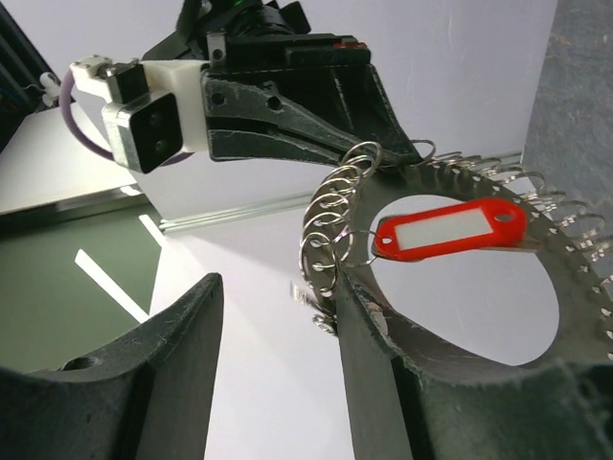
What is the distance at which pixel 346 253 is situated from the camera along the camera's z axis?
16.2cm

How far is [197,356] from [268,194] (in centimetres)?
98.6

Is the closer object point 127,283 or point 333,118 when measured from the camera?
point 333,118

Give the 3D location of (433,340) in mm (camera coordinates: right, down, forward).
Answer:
(27, 23, 89)

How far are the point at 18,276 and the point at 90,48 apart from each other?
1020mm

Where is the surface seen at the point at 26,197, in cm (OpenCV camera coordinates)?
(-111.7, -12.8, 157.9)

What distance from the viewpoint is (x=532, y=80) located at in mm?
870

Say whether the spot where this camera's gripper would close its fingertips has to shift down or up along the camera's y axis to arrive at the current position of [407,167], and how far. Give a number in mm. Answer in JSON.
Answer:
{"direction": "up", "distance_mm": 51}

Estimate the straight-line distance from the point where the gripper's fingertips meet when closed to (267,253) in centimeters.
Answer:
87.5

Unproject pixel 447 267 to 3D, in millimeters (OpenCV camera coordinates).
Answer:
(300, 81, 899)

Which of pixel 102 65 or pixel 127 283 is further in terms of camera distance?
pixel 127 283

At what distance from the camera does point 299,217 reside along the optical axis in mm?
1065

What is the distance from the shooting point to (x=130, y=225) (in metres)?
1.445

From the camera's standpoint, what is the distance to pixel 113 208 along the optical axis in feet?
4.976

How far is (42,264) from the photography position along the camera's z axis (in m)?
1.406

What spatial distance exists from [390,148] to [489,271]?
2.473ft

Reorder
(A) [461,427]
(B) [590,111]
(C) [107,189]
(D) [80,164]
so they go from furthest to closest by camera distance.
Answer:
(D) [80,164] → (C) [107,189] → (B) [590,111] → (A) [461,427]

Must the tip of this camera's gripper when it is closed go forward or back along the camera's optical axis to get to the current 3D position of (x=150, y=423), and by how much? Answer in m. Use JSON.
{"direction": "back", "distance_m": 0.083}

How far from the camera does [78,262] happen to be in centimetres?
138.2

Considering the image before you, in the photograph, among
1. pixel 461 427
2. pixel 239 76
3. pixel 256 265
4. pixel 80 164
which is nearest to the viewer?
pixel 461 427

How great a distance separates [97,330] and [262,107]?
1.179 meters

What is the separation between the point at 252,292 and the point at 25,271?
3.181 feet

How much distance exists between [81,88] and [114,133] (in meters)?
0.038

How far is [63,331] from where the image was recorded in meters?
1.203

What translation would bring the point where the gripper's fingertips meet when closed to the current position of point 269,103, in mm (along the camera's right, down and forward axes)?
(-10, -89, 78)

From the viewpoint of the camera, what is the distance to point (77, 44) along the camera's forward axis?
738mm
